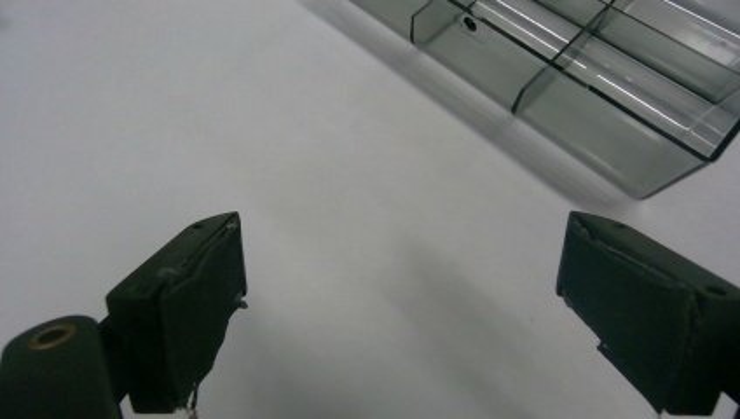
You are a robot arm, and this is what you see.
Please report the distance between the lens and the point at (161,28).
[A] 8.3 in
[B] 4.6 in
[A] 8.3 in
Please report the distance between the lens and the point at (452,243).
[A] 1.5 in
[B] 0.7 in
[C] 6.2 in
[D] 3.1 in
[C] 6.2 in
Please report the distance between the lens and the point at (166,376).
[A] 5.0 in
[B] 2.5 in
[B] 2.5 in
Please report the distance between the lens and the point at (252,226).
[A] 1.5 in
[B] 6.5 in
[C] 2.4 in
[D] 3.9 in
[B] 6.5 in
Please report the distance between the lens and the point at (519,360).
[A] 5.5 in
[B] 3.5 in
[A] 5.5 in
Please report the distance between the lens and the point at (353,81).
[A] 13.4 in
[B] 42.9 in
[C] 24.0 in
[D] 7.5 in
[D] 7.5 in
